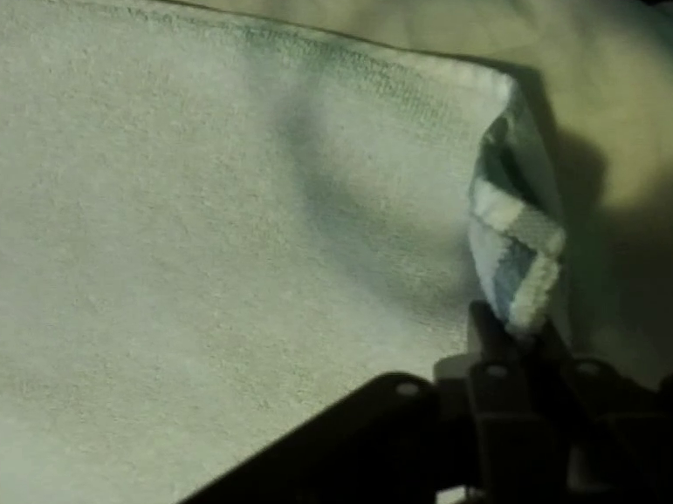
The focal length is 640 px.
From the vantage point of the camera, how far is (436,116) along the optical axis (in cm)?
21.9

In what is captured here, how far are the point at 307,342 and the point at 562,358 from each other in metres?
0.13

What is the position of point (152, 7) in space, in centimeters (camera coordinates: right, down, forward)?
(-7.2, -9.7, 26.3)

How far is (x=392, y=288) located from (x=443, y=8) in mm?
104

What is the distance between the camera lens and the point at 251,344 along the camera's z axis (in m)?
0.26

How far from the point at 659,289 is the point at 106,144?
0.22 m

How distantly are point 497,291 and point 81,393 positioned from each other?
21.2 cm

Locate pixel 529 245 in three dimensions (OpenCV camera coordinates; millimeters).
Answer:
(44, -1, 142)

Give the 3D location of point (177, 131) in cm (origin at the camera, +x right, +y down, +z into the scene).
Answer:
(-6.2, -4.8, 26.0)

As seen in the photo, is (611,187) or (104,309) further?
(104,309)

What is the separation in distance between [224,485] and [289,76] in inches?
6.85

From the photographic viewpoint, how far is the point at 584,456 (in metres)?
0.11

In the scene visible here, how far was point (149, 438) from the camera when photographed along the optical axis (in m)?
0.28

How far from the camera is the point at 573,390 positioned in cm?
11.6

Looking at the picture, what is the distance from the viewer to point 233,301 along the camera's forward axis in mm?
258

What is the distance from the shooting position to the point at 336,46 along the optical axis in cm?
23.4

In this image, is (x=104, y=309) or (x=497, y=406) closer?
(x=497, y=406)

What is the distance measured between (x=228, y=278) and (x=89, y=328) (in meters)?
0.07

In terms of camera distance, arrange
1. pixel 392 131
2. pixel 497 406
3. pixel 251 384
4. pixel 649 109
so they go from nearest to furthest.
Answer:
pixel 497 406, pixel 649 109, pixel 392 131, pixel 251 384

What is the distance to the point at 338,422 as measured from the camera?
0.356ft

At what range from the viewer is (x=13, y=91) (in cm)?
28.9

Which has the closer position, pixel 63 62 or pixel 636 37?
pixel 636 37

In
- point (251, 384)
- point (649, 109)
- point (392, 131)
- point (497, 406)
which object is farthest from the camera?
point (251, 384)
